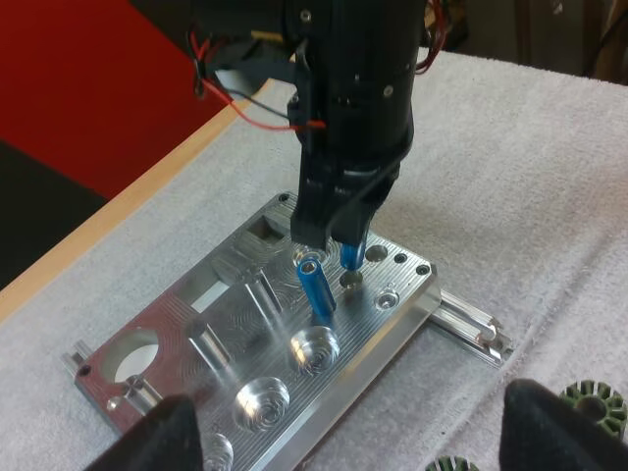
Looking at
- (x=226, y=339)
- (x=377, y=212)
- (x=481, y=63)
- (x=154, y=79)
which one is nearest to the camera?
(x=226, y=339)

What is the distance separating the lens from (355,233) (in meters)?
0.380

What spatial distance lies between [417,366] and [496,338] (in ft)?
0.203

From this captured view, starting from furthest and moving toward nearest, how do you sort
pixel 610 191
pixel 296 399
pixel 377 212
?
pixel 377 212
pixel 610 191
pixel 296 399

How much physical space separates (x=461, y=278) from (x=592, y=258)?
10.2 cm

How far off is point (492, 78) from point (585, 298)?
31.2cm

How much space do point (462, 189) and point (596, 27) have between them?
1098 mm

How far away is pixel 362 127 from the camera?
0.312 metres

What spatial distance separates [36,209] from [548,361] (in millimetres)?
823

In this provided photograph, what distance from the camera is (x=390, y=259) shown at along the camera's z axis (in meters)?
0.458

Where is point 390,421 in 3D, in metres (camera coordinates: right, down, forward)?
(0.046, 0.126, 0.430)

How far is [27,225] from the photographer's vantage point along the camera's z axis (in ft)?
3.130

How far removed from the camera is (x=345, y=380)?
16.13 inches

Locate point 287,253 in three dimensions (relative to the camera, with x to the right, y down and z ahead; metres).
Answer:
(-0.032, 0.006, 0.492)

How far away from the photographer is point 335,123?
31.4 cm

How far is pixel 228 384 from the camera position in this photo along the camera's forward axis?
1.380ft

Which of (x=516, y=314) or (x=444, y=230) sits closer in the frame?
(x=516, y=314)

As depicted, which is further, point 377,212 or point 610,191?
point 377,212

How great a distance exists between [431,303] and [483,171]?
0.605 feet

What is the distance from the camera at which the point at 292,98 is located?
33.1cm

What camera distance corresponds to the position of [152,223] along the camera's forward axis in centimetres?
65.1

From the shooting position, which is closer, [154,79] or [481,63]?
[481,63]

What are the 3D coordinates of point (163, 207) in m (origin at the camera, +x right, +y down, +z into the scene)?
(-0.181, -0.043, 0.666)
